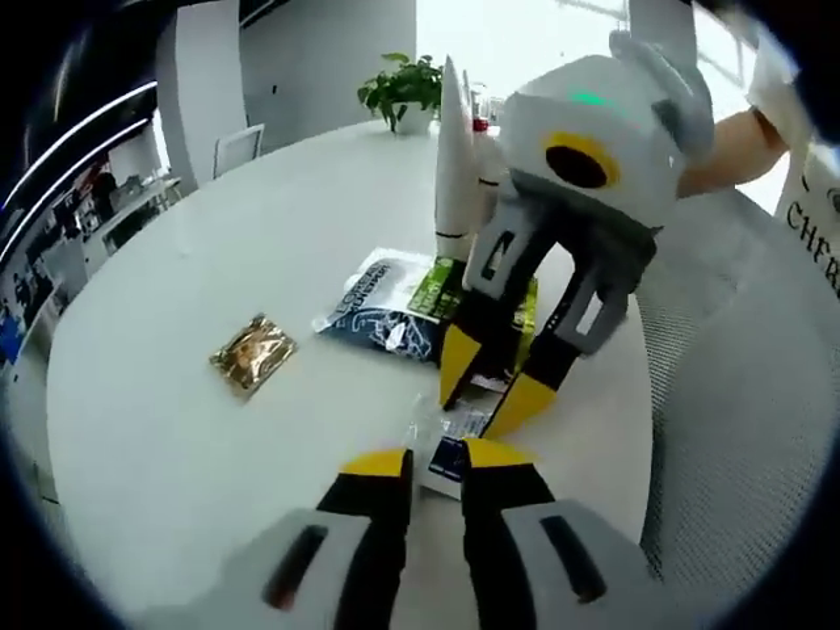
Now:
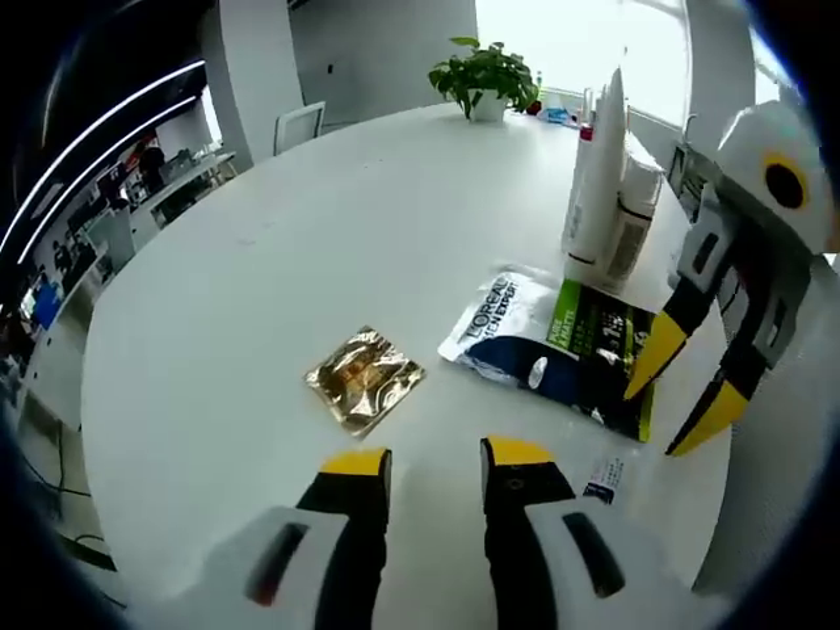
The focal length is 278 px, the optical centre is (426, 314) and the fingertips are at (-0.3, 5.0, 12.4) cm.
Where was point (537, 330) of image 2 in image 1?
[400, 301]
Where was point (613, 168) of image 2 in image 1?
[460, 155]
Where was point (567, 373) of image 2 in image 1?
[426, 335]
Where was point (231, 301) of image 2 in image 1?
[166, 307]
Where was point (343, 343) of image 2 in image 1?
[241, 329]
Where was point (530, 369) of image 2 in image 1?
[389, 334]
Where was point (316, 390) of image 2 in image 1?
[218, 368]
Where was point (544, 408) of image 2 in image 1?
[400, 367]
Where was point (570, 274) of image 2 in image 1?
[441, 251]
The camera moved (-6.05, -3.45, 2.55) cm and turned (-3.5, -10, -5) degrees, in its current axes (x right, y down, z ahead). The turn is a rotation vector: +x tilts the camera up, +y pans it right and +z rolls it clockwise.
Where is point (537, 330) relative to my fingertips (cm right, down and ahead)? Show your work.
Same point in image 1: (400, 301)
Lens distortion: too large to triangulate
Estimated depth: about 18.7 cm
Right of the camera: about 7.9 cm
Down from the camera: about 1.1 cm
Offset = (right, down, depth) - fingertips = (7.9, 1.1, 18.7) - (-0.3, 5.0, 12.4) = (8.2, -3.9, 6.3) cm
Would closing now pinch that exact spot? no
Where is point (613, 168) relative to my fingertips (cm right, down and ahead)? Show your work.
Same point in image 1: (460, 155)
Lens distortion: too large to triangulate
Estimated depth: about 13.0 cm
Right of the camera: about 12.1 cm
Down from the camera: about -9.4 cm
Offset = (right, down, depth) - fingertips = (12.1, -9.4, 13.0) - (-0.3, 5.0, 12.4) = (12.4, -14.4, 0.6) cm
Would closing now pinch that exact spot? no
